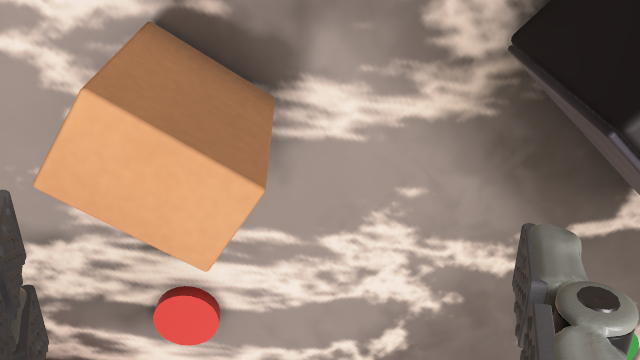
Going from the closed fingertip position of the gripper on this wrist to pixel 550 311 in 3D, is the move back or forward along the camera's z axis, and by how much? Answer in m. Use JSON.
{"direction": "back", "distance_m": 0.031}

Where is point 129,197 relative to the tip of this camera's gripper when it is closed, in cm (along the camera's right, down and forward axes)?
(-6.7, -1.3, 9.3)

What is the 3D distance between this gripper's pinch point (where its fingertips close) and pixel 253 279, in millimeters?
257

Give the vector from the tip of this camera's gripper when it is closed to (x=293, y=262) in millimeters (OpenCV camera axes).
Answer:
(-7, 35, 245)

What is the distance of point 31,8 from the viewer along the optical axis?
307 millimetres

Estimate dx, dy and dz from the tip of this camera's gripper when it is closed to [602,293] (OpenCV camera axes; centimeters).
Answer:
(6.6, 0.2, -2.8)

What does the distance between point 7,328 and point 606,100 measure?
8.32 inches

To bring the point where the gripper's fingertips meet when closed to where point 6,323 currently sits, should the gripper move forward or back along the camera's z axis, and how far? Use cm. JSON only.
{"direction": "back", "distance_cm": 3.8}

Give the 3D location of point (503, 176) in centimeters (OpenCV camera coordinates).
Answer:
(11.4, -0.2, 36.3)

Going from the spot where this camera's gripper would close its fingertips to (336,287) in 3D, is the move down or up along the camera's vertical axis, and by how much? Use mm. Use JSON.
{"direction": "down", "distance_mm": 53}

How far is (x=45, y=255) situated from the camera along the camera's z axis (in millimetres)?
380

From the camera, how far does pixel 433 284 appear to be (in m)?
0.401

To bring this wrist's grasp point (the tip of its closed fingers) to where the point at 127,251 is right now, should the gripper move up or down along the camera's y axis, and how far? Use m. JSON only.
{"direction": "down", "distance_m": 0.026}

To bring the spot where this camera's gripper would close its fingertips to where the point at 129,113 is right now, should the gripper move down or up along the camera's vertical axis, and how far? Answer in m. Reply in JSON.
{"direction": "up", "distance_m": 0.045}

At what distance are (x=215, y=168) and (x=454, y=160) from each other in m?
0.176

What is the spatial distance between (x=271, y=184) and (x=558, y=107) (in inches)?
6.94

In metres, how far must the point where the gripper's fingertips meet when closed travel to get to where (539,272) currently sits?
0.060

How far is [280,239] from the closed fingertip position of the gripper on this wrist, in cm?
23.7

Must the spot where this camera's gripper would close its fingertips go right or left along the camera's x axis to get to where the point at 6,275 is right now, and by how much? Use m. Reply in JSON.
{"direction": "left", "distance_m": 0.052}

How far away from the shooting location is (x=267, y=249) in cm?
38.3
